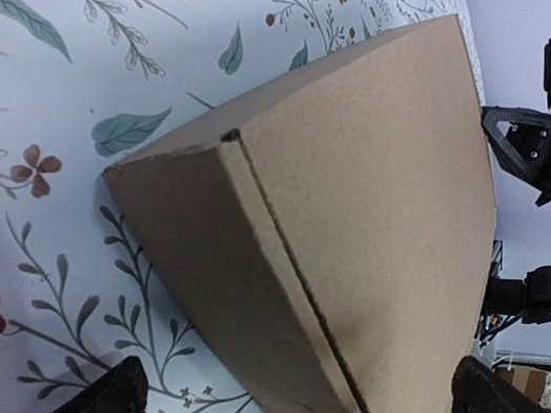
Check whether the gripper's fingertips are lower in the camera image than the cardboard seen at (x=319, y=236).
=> Yes.
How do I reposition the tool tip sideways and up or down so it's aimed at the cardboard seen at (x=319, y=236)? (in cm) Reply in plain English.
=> Before approaching the cardboard seen at (x=319, y=236), the arm must first move 0.4 cm right and 4.4 cm up.
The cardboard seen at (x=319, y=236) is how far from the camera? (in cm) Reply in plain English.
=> From where the picture was taken, the cardboard seen at (x=319, y=236) is about 8.3 cm away.
